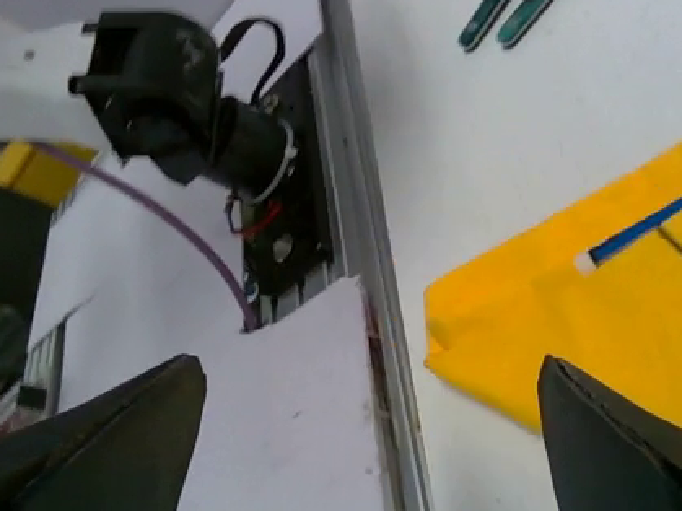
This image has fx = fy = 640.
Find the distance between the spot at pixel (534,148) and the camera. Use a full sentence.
The camera sees the spot at pixel (534,148) at a depth of 317 mm.
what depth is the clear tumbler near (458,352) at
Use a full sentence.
I can't tell, because I don't see any clear tumbler.
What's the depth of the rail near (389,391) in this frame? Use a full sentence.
From the viewpoint of this photo, the rail near (389,391) is 335 mm away.
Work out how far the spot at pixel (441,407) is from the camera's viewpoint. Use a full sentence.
In this image, the depth of the spot at pixel (441,407) is roughly 303 mm.
